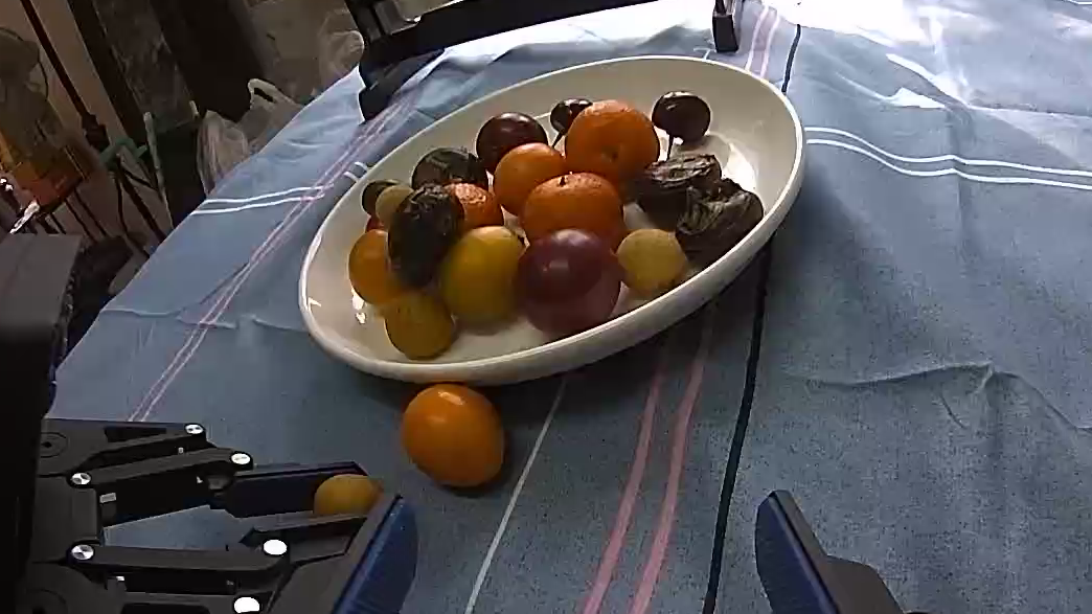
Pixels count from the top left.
For the dark fruit at (570, 271) to get to the plate at (755, 138), it must be dragged across the image to the right.
The horizontal direction the plate at (755, 138) must move in the image to reach the shrivelled fruit at (425, 228) is left.
Moving the orange at (448, 431) over to the plate at (755, 138) requires a horizontal shift in the frame to the right.
Looking at the image, the dark fruit at (570, 271) is positioned relative to the orange at (448, 431) in this vertical direction: up.
